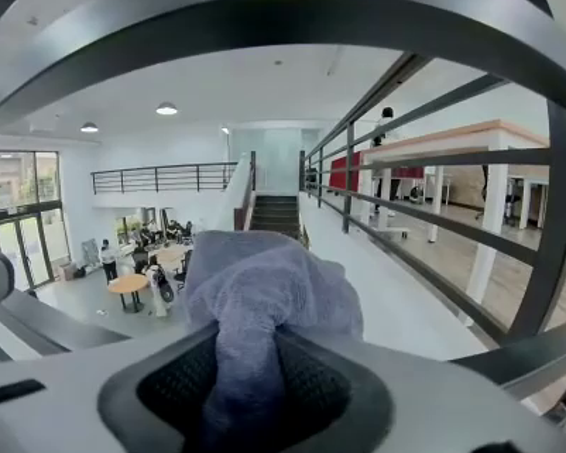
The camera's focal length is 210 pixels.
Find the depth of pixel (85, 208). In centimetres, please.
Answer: 606.9 cm
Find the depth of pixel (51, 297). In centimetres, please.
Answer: 408.3 cm
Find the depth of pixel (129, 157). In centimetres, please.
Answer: 628.3 cm
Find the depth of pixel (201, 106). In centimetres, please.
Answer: 571.1 cm
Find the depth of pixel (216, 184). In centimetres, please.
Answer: 648.7 cm
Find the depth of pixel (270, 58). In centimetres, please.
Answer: 460.0 cm
